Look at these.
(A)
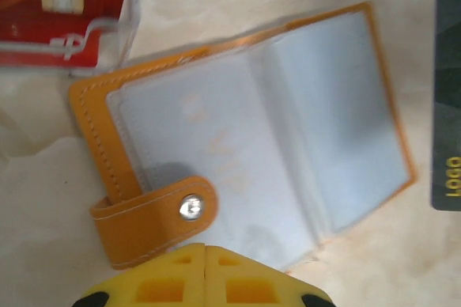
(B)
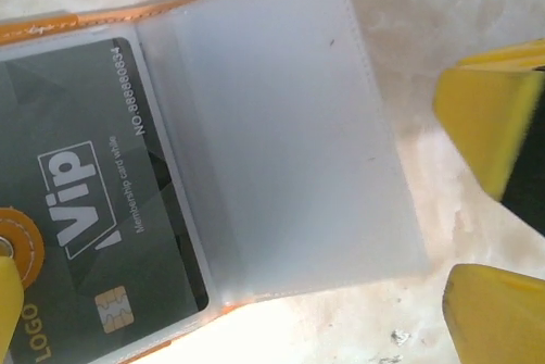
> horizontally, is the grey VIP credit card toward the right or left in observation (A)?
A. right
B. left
A
